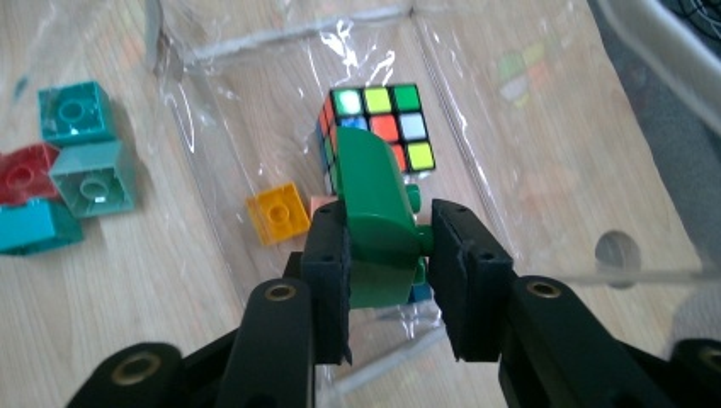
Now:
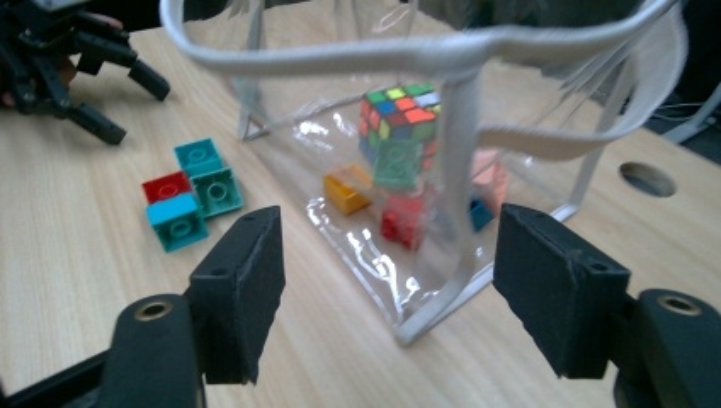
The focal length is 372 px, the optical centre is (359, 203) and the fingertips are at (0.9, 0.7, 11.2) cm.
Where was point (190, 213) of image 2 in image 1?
[44, 239]
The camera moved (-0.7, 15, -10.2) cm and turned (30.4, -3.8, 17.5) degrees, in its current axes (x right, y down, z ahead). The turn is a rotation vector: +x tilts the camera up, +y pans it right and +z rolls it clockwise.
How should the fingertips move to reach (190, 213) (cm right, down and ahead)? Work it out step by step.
Match in image 1: (44, 239)
Lens distortion: small
With the camera's turn undone = (44, 239) rotated by (-30.4, 3.8, -17.5) degrees = (61, 587)
Disparity in y = 587 − 213 = 374 px
Pixels from centre = 587 − 203 = 384 px
Depth = (focal length × move down − pixels from centre × move ahead) ÷ disparity = (372 × 15 − 384 × (-10.2)) ÷ 374 = (5580 − (-3916.8)) ÷ 374 = 9496.8 ÷ 374 = 25.4 cm
Right of the camera = (x − centre x) × depth ÷ focal length = (190 − 359) × 25.4 ÷ 372 = -11.5 cm
Down from the camera = (y − centre y) × depth ÷ focal length = (213 − 203) × 25.4 ÷ 372 = 0.7 cm
From the fingertips = (right, down, depth) − fingertips = (-11.5, 0.7, 25.4) − (0.9, 0.7, 11.2) = (-12.4, 0.0, 14.2) cm
Would the fingertips close on that exact spot? no
